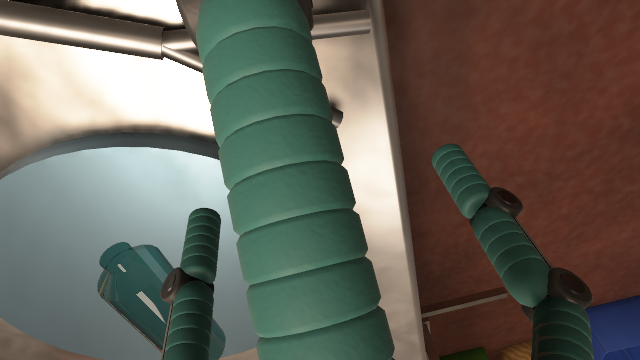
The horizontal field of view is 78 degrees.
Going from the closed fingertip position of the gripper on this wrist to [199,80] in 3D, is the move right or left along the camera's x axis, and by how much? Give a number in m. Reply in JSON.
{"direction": "left", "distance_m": 0.061}

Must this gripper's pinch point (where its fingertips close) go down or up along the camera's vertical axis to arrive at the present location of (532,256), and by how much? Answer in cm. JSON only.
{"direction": "down", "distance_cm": 5.0}

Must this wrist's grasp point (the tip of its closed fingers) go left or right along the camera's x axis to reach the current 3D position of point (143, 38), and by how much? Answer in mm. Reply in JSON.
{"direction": "left", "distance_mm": 78}

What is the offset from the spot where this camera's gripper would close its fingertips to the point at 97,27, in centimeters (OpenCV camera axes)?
(-9.7, -4.7, 0.8)

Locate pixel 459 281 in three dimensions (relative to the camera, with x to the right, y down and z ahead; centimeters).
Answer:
(69.5, 50.6, 196.8)

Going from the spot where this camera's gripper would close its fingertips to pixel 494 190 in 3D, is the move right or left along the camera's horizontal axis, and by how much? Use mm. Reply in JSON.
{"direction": "right", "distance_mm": 78}

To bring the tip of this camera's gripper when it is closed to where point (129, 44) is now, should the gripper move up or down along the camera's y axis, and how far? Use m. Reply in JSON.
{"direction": "up", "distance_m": 0.041}

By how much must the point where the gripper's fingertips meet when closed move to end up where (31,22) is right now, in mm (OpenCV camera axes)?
(-123, -47, 1)

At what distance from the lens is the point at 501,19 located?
1120 millimetres

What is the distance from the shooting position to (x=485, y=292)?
1.515 m

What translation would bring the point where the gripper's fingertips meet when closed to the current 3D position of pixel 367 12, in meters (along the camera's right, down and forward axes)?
(0.030, -0.062, 0.026)

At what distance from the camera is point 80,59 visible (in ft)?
0.669

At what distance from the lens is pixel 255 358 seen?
1.418 ft

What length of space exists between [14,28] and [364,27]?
0.161 meters

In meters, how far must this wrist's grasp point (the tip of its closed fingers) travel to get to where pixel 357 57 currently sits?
0.072

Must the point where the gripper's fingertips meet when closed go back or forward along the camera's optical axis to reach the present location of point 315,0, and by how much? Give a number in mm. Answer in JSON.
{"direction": "forward", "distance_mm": 26}

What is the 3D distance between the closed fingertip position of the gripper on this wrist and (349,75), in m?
0.071

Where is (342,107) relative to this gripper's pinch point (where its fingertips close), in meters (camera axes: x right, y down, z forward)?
(0.019, -0.022, 0.069)
